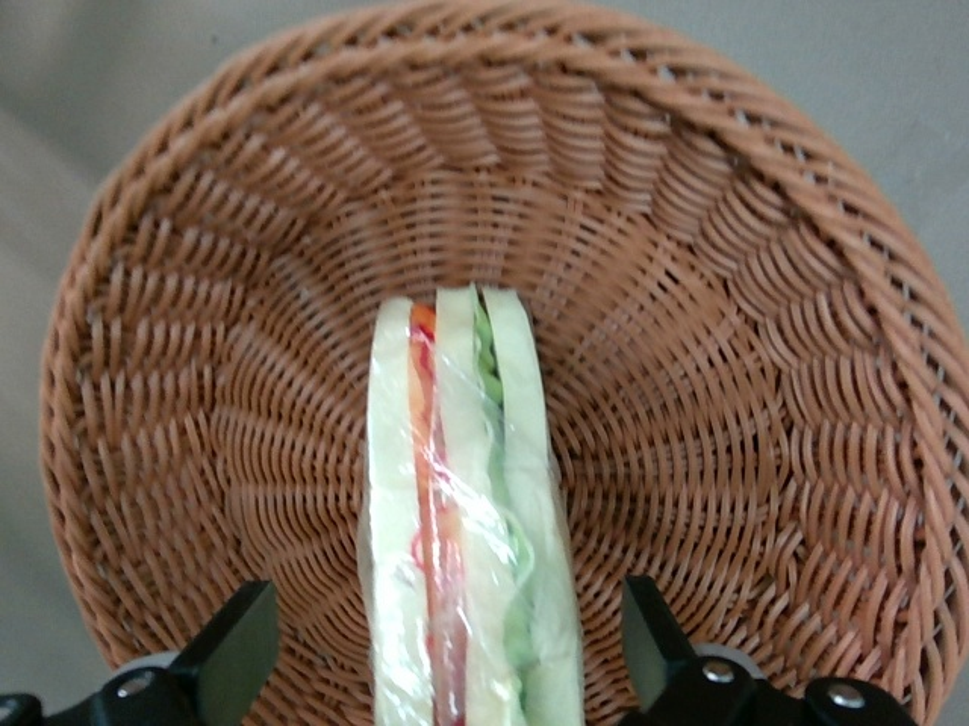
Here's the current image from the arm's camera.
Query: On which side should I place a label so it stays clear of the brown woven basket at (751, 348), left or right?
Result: left
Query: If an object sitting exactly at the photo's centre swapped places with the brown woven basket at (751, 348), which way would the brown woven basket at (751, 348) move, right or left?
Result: left
